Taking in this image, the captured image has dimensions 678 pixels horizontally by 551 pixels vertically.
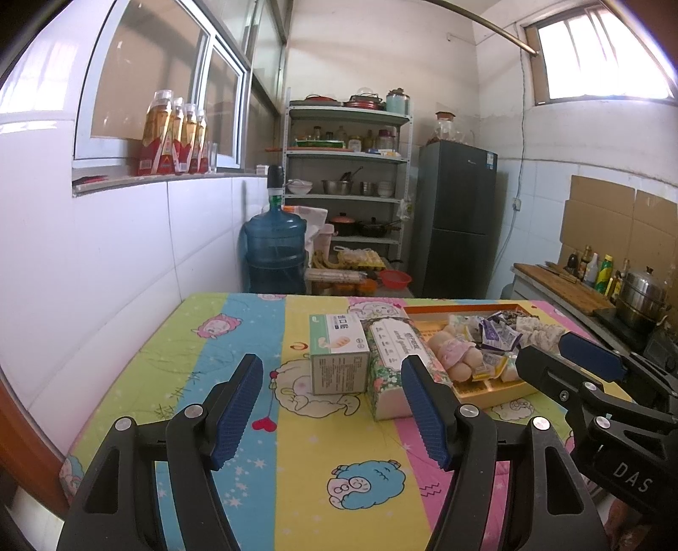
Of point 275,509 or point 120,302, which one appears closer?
point 275,509

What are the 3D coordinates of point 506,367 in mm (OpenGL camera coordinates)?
(247, -111, -305)

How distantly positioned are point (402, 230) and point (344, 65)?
5.605 ft

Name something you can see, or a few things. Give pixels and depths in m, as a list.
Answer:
- doll (456, 354): 0.303 m
- green-and-white box (337, 339): 0.301 m

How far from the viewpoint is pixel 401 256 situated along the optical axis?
2.40m

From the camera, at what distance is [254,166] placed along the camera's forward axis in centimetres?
159.1

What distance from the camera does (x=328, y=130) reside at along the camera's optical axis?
6.689 feet

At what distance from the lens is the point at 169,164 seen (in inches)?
16.34

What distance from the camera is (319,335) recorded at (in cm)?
31.0

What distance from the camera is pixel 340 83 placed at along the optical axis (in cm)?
186.1

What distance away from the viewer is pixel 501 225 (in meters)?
1.97

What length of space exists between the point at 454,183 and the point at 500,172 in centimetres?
64.0

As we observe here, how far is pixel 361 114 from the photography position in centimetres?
179.3

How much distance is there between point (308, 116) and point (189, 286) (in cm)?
199.9

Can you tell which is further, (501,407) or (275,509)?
(501,407)

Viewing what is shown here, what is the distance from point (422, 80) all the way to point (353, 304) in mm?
2613

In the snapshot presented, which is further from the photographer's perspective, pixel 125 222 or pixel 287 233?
pixel 287 233

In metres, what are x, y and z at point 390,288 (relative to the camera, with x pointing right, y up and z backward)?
(0.294, 0.010, -1.361)
